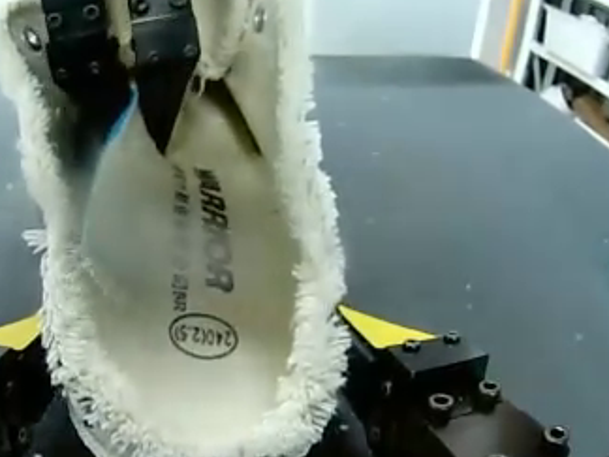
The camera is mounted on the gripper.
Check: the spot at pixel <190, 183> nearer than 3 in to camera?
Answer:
no
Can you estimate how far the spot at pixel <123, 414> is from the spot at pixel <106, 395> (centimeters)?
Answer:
0.6 cm
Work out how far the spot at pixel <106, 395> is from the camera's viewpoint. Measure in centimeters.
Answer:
7.5 cm
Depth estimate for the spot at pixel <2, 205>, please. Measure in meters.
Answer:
0.148 m
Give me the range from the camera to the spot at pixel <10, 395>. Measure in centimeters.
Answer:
6.2 cm
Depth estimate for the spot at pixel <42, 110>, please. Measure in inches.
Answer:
3.4 in
